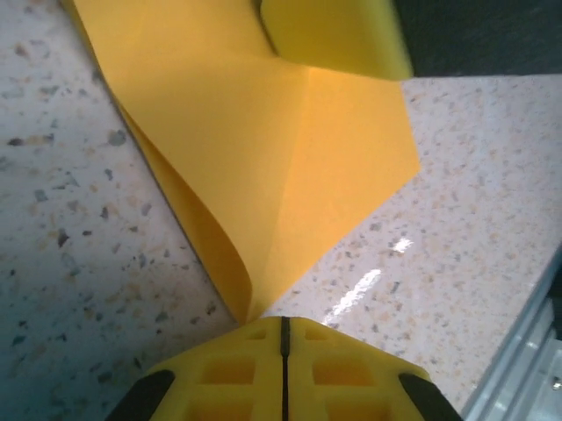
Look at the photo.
I want the one farther from the camera, point <482, 320> or point <262, 93>. Format: JSON
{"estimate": "point <482, 320>"}
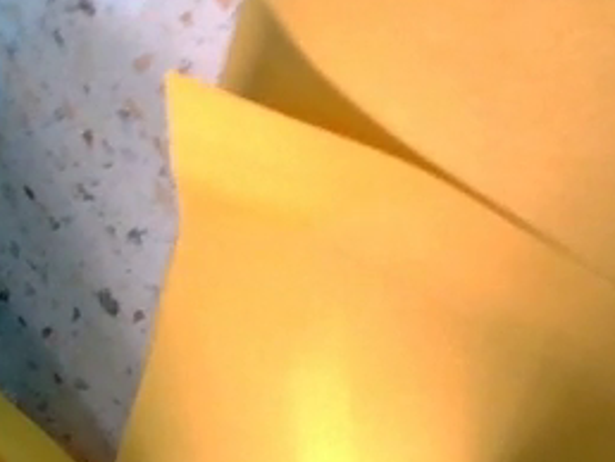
I want the one farther from the camera, point <65, 258> or point <539, 356>. Format: JSON
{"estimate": "point <65, 258>"}
